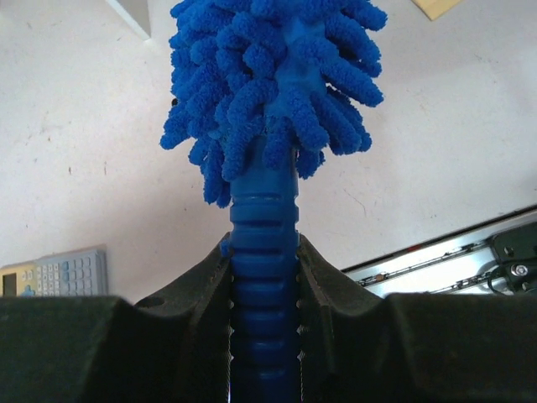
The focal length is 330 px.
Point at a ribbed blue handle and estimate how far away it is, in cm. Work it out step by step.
Position in the image: (265, 342)
Edge pixels: (232, 270), (297, 270)
Size in pixels = 297 - 232 = 65 px
True size ≈ 2.2 cm
Distance from the camera = focal length * true size / size in pixels = 330 * 2.2 / 65 = 11.2 cm
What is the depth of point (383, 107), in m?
0.362
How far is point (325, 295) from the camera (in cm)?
8.2
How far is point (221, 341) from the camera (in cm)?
8.7
